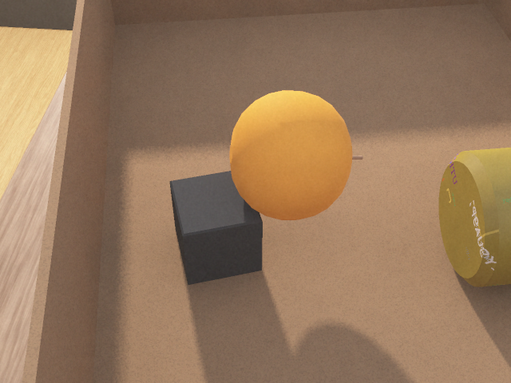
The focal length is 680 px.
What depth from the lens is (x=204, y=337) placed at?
0.424 metres

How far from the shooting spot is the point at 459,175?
431mm

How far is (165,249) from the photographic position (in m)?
0.476

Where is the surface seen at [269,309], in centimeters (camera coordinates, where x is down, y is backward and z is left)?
(7.7, -43.9, -0.9)

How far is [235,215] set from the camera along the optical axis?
16.87 inches

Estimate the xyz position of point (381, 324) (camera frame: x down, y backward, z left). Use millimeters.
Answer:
(85, -431, -80)

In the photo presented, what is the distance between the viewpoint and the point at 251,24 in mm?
689

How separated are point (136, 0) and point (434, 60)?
0.977 ft

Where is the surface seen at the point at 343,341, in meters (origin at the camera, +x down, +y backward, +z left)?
(0.094, -0.422, -0.055)

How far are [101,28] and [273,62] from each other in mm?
164

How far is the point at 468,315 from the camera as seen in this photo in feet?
1.432

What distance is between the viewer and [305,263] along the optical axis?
467 millimetres

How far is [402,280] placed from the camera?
0.456 metres

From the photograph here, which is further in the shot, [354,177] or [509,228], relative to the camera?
[354,177]

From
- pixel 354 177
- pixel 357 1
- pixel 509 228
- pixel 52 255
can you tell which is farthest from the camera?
pixel 357 1

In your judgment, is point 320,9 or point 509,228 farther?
point 320,9

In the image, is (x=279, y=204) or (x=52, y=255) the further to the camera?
(x=279, y=204)

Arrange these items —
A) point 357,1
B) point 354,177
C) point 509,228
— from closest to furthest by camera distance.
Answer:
point 509,228 < point 354,177 < point 357,1

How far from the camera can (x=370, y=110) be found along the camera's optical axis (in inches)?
23.16

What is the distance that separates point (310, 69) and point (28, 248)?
0.996 ft

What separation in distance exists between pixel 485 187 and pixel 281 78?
0.268 m

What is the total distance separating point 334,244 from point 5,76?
1.807 metres

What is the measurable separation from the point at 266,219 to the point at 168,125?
0.447ft
